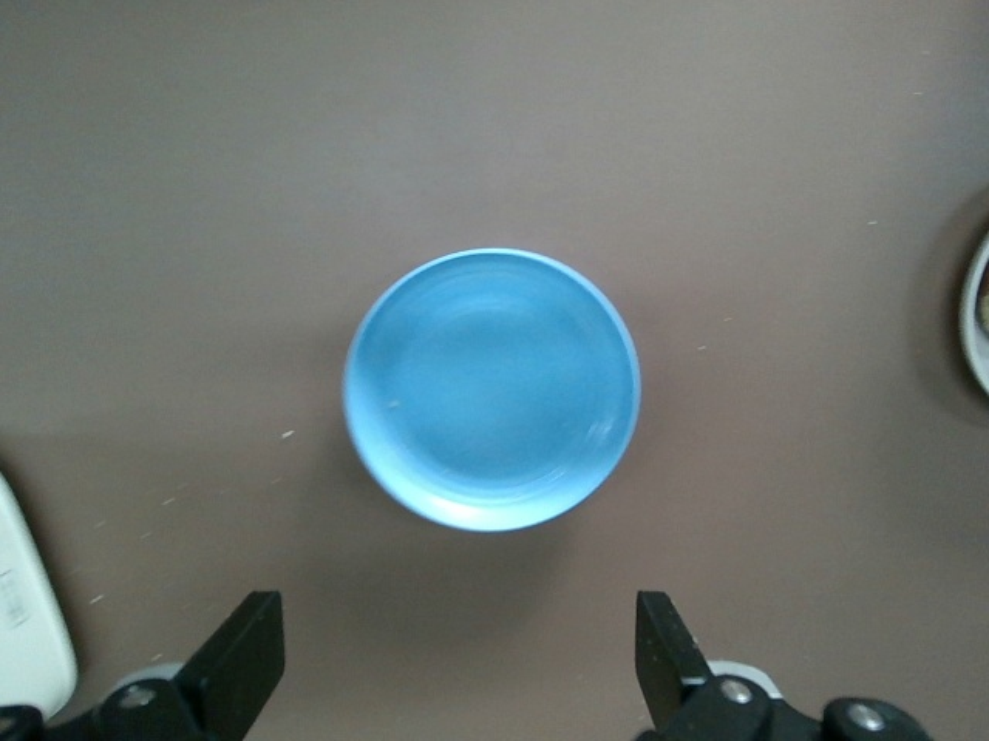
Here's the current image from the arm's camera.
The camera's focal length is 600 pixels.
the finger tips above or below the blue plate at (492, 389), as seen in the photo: Below.
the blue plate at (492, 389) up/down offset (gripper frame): Up by 3.0 cm.
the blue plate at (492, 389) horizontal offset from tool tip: Right by 0.4 cm.
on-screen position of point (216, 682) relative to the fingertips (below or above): Below.
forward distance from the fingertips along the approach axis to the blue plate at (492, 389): 26.5 cm.
